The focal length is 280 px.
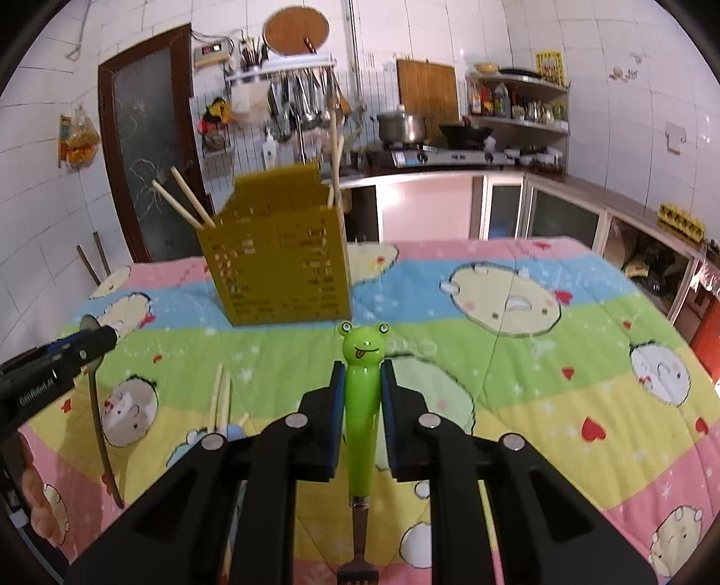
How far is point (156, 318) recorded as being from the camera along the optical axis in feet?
1.08

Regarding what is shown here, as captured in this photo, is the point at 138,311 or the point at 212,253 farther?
the point at 138,311

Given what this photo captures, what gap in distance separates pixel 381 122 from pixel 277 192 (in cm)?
116.0

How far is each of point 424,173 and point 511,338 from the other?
3.349 feet

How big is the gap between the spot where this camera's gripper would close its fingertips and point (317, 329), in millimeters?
177

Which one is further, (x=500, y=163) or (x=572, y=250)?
(x=500, y=163)

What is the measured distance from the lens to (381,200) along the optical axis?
1135mm

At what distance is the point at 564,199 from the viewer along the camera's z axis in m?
1.05

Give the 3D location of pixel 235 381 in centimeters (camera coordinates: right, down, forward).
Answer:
(-12.2, 8.4, 24.1)

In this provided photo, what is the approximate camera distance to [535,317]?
0.27 meters

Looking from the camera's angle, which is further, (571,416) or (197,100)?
(197,100)

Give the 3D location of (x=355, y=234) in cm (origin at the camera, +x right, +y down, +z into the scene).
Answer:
(-2.6, -30.8, 138.1)

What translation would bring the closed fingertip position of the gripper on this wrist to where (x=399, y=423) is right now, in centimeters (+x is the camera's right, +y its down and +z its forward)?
(1.1, 0.3, -5.0)

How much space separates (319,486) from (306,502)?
0.02 m

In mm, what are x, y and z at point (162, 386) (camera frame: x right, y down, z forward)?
(-215, 99, 233)

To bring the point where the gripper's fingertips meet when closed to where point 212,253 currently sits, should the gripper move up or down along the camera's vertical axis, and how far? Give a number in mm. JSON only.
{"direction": "up", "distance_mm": 81}

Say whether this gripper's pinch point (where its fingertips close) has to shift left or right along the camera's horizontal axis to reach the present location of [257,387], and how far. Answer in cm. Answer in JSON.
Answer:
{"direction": "left", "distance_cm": 9.7}

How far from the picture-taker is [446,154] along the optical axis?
1.16 meters

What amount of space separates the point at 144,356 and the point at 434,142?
1628 millimetres

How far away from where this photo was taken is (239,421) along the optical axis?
0.667 ft

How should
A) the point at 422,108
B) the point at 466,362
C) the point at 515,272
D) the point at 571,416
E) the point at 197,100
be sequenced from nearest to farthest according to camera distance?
1. the point at 571,416
2. the point at 466,362
3. the point at 515,272
4. the point at 197,100
5. the point at 422,108

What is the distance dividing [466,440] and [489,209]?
149.4 cm

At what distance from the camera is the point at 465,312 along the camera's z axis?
293 mm

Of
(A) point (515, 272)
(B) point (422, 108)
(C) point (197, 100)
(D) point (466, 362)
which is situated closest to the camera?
(D) point (466, 362)

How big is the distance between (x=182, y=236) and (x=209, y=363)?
1556 millimetres

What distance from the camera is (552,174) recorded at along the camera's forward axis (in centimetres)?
126.1

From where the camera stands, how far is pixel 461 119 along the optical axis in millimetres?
1523
